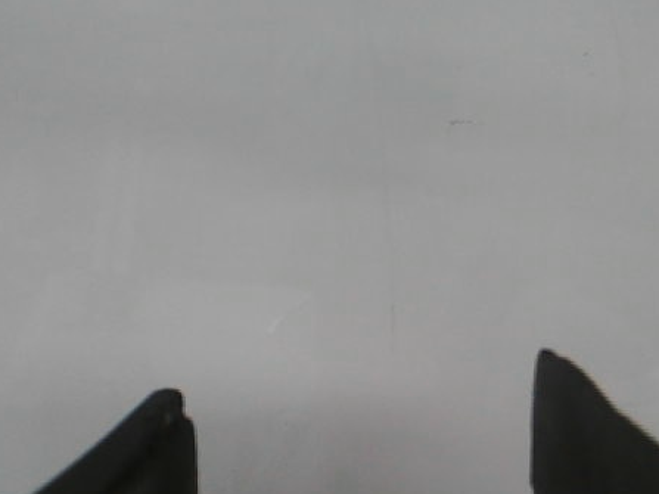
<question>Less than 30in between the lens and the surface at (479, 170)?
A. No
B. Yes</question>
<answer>B.</answer>
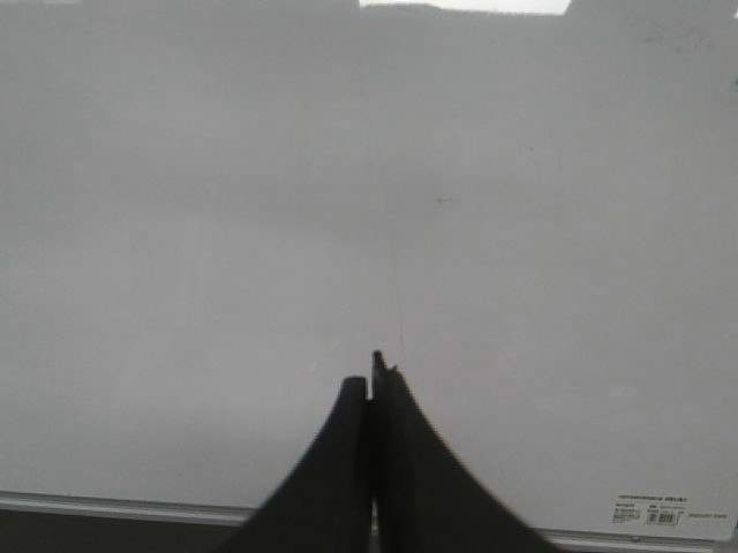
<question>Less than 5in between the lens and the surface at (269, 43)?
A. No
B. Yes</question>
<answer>A.</answer>
